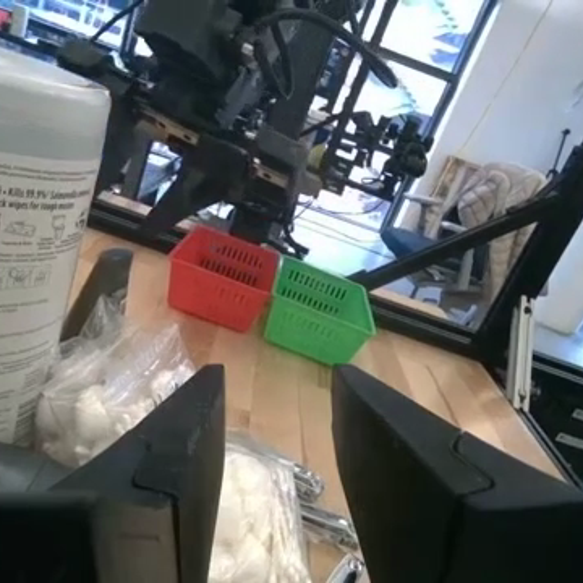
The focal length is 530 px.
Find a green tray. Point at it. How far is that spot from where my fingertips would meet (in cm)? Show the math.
Where the fingertips would meet: pixel (286, 388), depth ≈ 11.0 cm
Green tray: pixel (319, 318), depth ≈ 52.8 cm
Ahead = object depth − fingertip depth = 52.8 − 11.0 = 41.8 cm
Right of the fingertips ≈ 7.2 cm
Down from the fingertips ≈ 0.2 cm
Distance = √(ahead² + right² + down²) = √(41.8² + 7.2² + 0.2²) = 42.4 cm
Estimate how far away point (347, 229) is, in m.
3.896
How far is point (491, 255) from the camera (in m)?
2.623
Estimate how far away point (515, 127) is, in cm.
398.2
